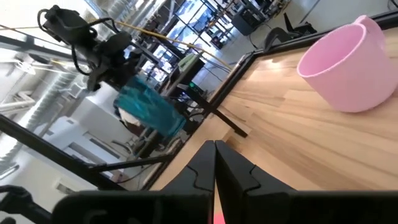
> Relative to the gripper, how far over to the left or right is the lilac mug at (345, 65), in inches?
6 inches to the right.
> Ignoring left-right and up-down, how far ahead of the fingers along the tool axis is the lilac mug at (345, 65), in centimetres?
14 centimetres.
